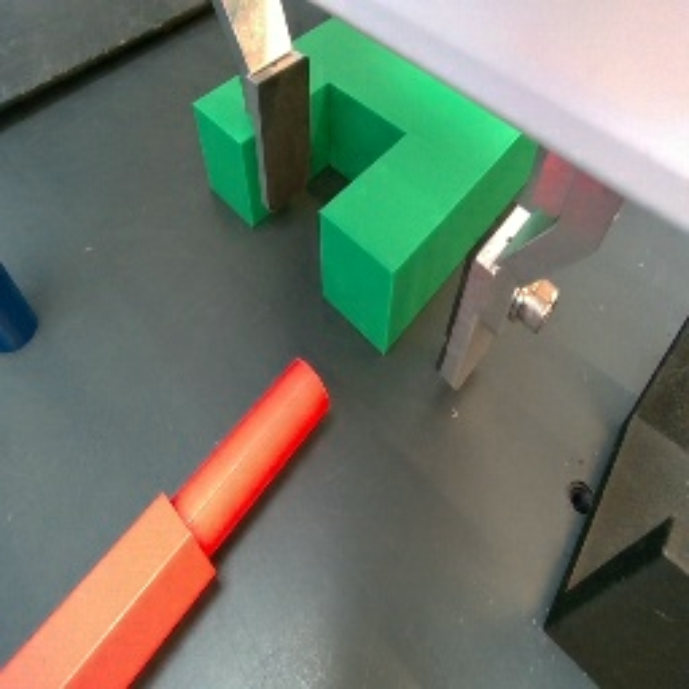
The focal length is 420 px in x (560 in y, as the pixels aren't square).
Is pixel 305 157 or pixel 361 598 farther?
pixel 305 157

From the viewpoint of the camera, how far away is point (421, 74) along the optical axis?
171 mm

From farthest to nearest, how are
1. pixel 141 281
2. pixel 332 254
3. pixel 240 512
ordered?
pixel 141 281 > pixel 332 254 > pixel 240 512

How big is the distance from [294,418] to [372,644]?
47 mm

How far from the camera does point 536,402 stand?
136 millimetres

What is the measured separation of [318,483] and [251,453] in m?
0.024

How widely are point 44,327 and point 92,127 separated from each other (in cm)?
9.5

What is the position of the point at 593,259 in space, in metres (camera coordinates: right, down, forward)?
(0.102, -0.026, 0.165)

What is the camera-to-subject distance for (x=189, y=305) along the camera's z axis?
154 millimetres

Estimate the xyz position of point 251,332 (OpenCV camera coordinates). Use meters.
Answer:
(-0.030, -0.004, 0.148)

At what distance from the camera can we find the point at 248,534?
0.117 m

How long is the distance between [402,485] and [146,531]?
2.69 inches

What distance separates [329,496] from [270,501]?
0.017 meters

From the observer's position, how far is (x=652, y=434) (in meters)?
0.123

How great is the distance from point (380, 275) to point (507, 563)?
6.9cm

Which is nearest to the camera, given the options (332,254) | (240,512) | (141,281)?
(240,512)

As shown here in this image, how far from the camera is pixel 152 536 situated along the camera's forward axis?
9.6 centimetres

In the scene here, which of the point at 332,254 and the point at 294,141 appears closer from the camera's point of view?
the point at 332,254

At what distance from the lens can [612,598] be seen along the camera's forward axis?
80mm

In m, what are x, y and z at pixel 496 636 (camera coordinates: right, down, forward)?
(0.040, 0.055, 0.105)

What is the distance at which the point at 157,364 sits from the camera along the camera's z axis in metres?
0.142

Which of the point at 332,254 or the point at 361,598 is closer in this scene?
the point at 361,598

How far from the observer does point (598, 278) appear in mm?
161
